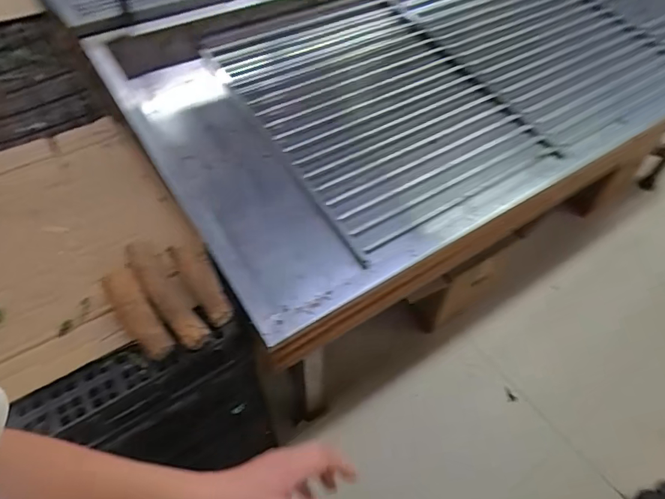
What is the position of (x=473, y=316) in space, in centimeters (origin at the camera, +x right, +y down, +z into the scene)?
(47.4, 22.7, 151.0)

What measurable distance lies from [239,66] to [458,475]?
1.223 meters

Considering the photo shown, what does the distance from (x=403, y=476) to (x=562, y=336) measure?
686mm

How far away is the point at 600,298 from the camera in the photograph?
59.00 inches

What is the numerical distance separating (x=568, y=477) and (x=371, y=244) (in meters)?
0.916

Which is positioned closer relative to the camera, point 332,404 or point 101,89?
point 101,89

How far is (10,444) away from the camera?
403mm

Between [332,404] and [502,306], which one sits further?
[502,306]

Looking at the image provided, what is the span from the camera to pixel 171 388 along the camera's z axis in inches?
28.00

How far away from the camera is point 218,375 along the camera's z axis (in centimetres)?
75.7

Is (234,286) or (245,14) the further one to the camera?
(245,14)

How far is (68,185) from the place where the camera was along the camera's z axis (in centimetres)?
86.4

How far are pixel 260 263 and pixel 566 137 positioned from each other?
2.478 feet

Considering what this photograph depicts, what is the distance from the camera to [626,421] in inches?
49.74

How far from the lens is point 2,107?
1024mm

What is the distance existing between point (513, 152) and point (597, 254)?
2.760ft

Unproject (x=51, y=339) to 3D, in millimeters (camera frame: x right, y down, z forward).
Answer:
(-427, 136, 680)

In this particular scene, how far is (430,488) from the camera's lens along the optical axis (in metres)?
1.236

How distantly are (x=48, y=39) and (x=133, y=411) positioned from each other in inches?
37.29

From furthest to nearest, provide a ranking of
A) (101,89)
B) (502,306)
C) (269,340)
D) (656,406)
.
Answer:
(502,306) → (656,406) → (101,89) → (269,340)

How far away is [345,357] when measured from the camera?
1.374m

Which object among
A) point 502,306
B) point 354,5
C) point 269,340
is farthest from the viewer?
point 502,306

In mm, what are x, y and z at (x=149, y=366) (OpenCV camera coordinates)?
(-271, 173, 665)
